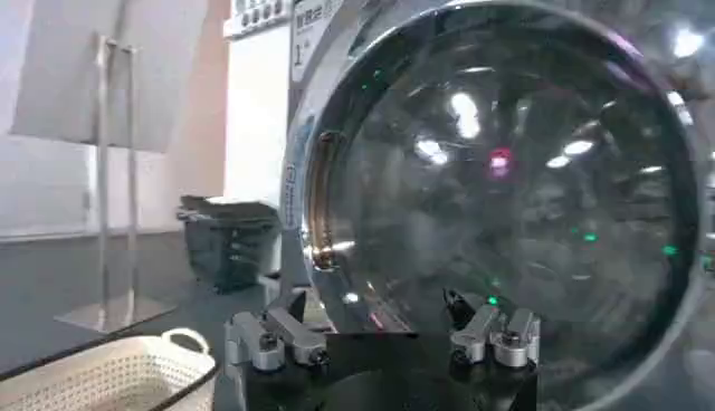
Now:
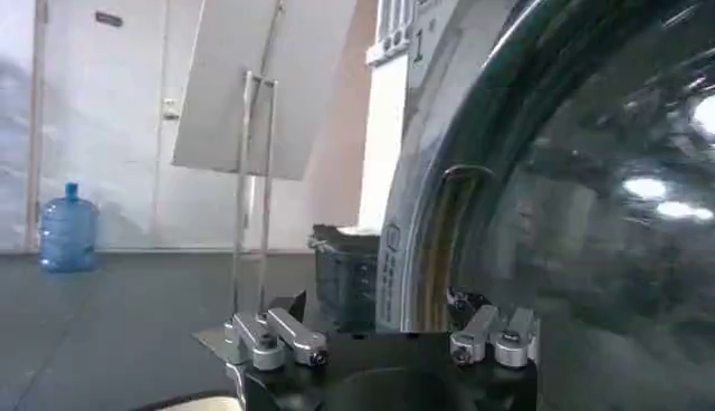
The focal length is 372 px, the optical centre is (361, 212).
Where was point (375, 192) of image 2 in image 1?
[241, 162]
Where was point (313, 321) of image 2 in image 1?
[189, 290]
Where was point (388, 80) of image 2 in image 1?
[246, 56]
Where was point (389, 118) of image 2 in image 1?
[250, 92]
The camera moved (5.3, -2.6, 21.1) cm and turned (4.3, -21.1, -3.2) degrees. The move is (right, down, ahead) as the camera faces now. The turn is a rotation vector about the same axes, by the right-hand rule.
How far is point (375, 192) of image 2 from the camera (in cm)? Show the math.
Same point in image 1: (241, 162)
Lens distortion: small
Corrected for the turn = (241, 162) rotated by (-4.3, 21.1, 3.2) degrees = (384, 190)
Parallax in x = 384 − 375 = 9 px, too small to triangulate
Depth ≈ 194.6 cm
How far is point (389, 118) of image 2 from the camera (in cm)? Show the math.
Same point in image 1: (250, 92)
Lens distortion: small
Corrected for the turn = (250, 92) rotated by (-4.3, 21.1, 3.2) degrees = (397, 124)
Parallax in x = 397 − 389 = 8 px, too small to triangulate
Depth ≈ 179.9 cm
